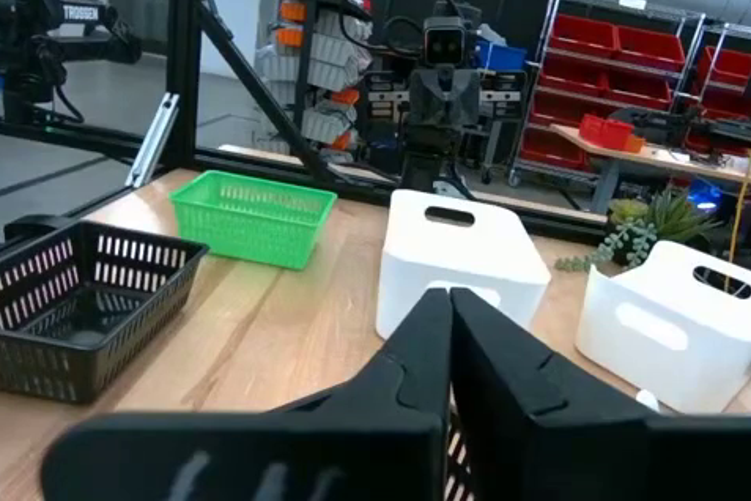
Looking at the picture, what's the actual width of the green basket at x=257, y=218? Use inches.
Approximately 5.5 inches.
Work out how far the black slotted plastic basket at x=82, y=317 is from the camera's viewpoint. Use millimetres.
Approximately 369 millimetres.
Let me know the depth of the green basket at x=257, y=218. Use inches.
Approximately 18.9 inches.
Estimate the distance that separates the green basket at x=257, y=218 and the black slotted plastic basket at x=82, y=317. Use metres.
Approximately 0.165 metres.
